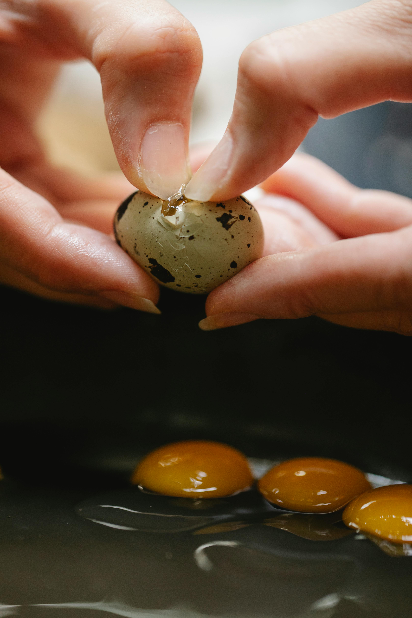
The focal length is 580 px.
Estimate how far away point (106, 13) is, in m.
0.128
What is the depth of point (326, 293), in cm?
11.8
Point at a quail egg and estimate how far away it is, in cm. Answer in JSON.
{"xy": [189, 239], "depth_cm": 12.4}
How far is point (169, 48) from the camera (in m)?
0.120
